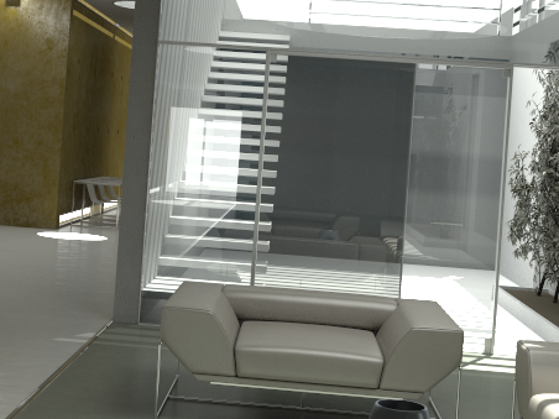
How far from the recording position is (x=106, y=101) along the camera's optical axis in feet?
61.4

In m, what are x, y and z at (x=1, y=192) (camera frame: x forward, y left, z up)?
(15.35, 3.93, 0.24)

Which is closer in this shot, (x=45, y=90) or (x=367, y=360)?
(x=367, y=360)

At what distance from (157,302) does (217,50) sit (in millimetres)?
1930

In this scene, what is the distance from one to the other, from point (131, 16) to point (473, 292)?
1054 cm

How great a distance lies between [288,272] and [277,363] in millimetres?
2735

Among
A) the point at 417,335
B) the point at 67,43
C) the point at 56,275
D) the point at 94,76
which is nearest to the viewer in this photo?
the point at 417,335

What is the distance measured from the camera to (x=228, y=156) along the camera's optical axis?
813 centimetres

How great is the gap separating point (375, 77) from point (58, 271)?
4.35 m

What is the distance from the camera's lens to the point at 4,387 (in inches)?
231

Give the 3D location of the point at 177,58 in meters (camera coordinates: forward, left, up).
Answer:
(8.09, 0.76, 1.12)

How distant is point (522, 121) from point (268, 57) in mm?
5837

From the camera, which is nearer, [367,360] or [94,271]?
[367,360]

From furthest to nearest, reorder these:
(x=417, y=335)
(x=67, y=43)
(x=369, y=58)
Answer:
(x=67, y=43)
(x=369, y=58)
(x=417, y=335)

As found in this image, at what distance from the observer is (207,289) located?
6.07 meters

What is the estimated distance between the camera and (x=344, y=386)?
5.44 m

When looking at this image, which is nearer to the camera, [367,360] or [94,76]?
[367,360]

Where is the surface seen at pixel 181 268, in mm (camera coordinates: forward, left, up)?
(8182, 734, -440)

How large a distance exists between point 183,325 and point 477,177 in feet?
11.0

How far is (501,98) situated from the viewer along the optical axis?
316 inches

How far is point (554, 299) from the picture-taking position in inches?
413

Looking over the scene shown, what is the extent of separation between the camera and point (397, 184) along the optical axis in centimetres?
808

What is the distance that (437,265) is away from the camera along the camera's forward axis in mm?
8106
